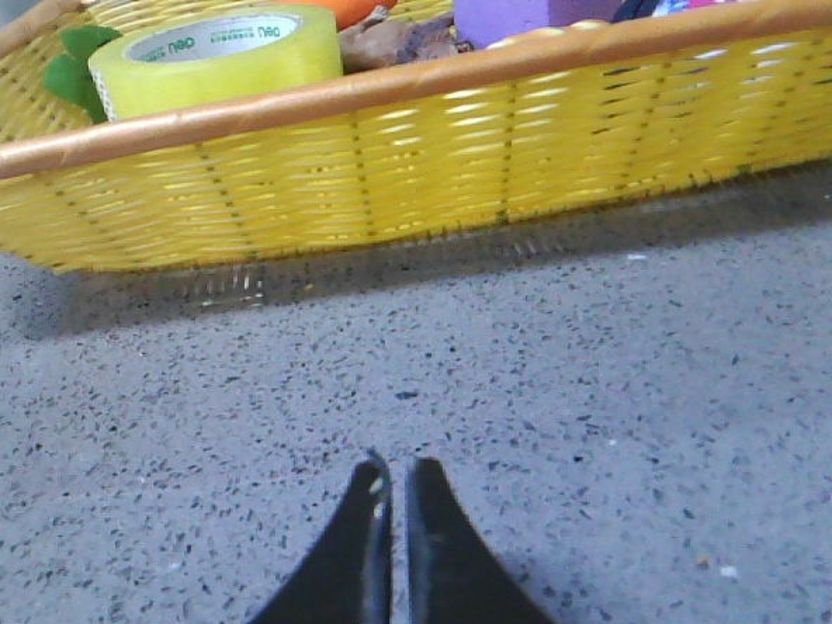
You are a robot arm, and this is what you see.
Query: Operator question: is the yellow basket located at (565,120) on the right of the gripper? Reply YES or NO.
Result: YES
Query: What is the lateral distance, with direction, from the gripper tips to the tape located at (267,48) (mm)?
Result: 48 mm to the left
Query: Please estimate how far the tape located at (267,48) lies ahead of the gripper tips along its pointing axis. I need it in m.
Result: 0.212 m
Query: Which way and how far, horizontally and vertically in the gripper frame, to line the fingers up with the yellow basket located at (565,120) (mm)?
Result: 54 mm to the right, 55 mm up
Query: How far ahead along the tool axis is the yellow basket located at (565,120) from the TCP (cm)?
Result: 11.5 cm
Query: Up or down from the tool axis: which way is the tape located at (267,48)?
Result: up
